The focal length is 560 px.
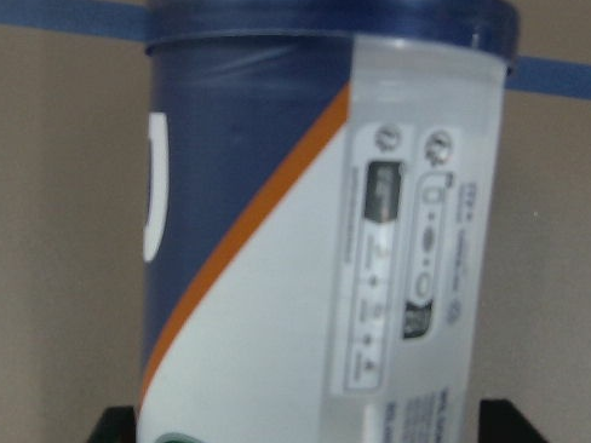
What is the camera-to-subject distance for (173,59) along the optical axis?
0.098 metres

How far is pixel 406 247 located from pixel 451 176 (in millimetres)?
14

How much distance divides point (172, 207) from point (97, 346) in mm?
86

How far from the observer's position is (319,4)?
8.5cm

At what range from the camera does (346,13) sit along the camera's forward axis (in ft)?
0.278

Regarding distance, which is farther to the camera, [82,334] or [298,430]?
[82,334]

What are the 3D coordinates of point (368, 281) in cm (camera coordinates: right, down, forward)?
(1.2, 1.0, 9.3)

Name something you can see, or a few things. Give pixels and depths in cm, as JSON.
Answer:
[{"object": "bucket", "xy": [332, 188], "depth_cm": 9.0}]

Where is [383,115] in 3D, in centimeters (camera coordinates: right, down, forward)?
(1.4, -1.7, 8.9)

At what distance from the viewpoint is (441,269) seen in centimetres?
9.7

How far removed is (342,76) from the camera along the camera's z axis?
8.7cm

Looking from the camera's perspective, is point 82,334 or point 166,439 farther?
point 82,334

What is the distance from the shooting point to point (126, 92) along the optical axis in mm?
157

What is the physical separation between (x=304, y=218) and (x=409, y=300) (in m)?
0.023

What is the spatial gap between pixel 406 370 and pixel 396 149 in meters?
0.038

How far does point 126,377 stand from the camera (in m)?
0.170

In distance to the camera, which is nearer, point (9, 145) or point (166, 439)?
point (166, 439)

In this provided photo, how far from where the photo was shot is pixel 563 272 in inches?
6.90
